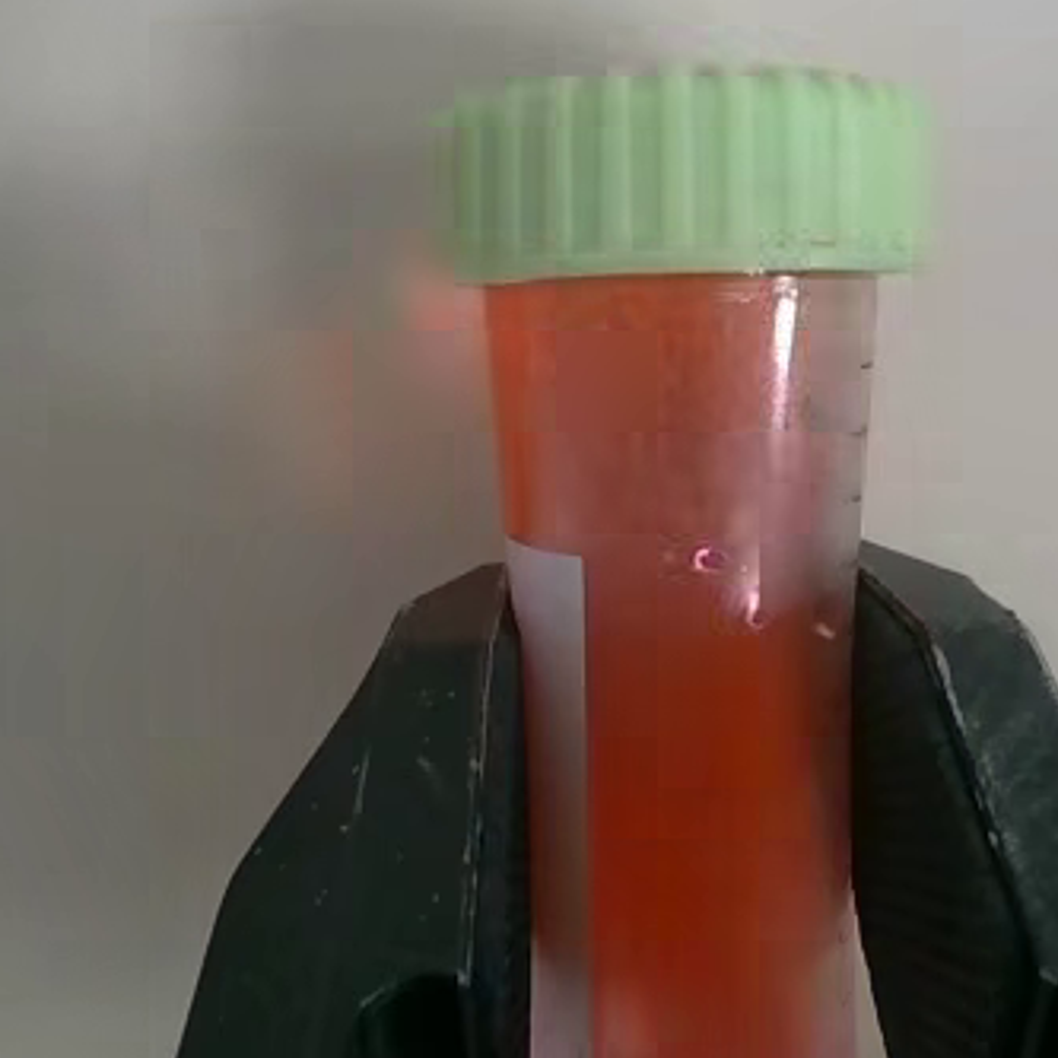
- the green cap width across: 1.1 centimetres
- the green cap depth estimate: 7.2 centimetres
- the green cap longest dimension: 2.9 centimetres
